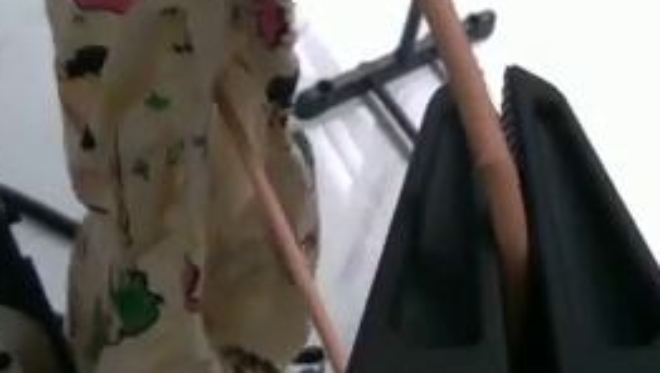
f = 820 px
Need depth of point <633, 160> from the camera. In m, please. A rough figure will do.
about 1.37 m
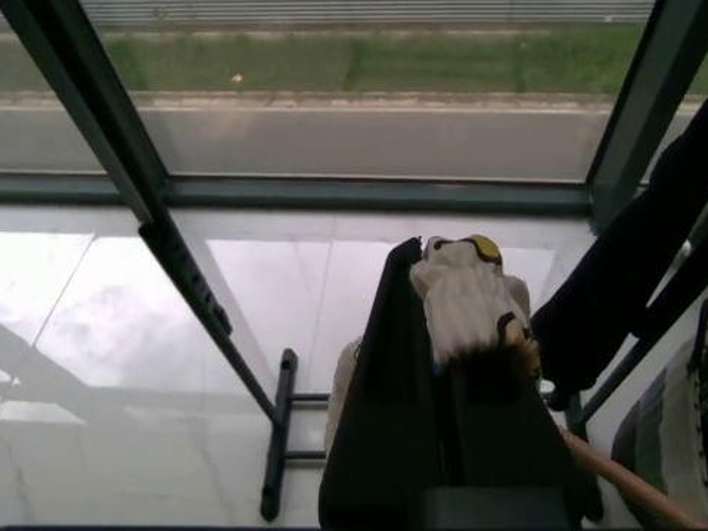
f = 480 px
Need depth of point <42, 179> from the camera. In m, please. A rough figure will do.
about 1.80 m
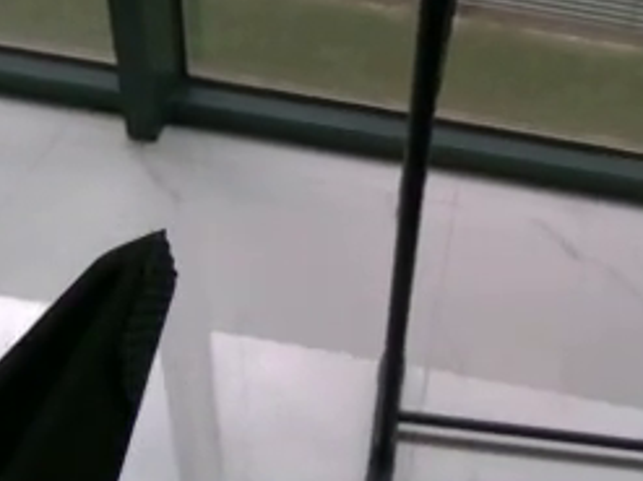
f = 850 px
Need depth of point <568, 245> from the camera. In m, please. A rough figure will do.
about 1.60 m
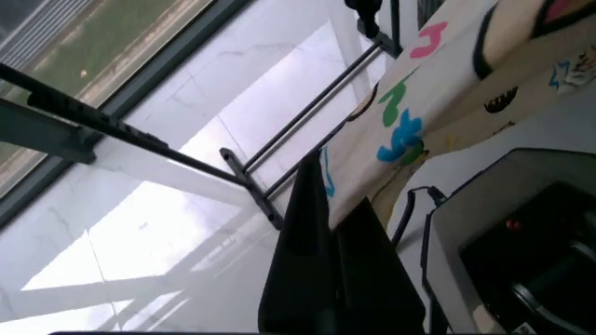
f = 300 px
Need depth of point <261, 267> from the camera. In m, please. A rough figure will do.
about 1.06 m
